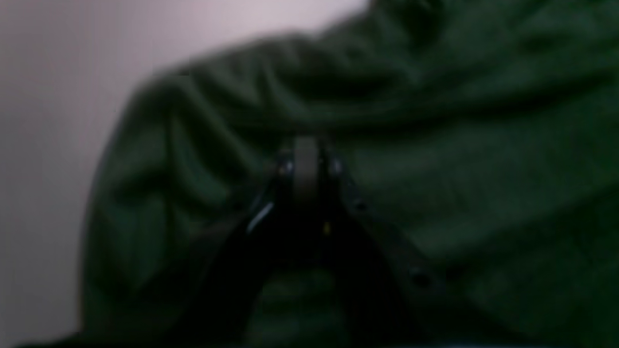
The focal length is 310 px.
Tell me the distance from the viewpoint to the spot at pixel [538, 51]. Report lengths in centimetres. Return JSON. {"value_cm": 18.7}
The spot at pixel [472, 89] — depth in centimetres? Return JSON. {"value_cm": 17.2}
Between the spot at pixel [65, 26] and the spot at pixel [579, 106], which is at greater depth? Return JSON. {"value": "spot at pixel [65, 26]"}
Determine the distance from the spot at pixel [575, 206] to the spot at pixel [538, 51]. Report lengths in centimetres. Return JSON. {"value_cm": 9.3}
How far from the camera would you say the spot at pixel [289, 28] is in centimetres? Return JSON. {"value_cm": 19.8}
